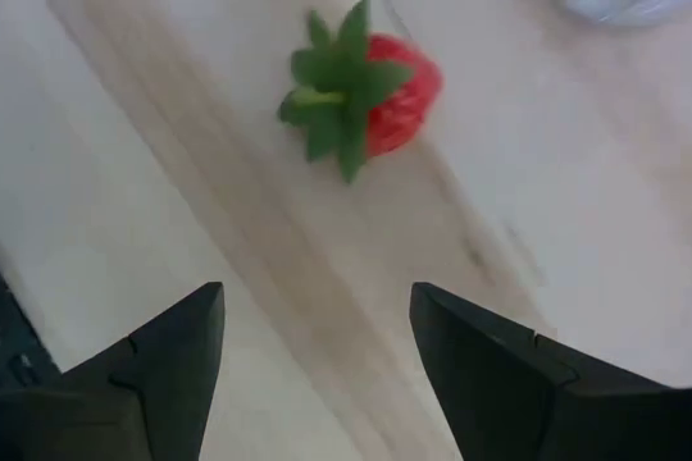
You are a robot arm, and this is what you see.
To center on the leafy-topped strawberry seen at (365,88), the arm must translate right.
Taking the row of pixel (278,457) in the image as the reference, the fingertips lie above it.
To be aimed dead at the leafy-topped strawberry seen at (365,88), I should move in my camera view up.
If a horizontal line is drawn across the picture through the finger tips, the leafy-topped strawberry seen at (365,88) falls above it.
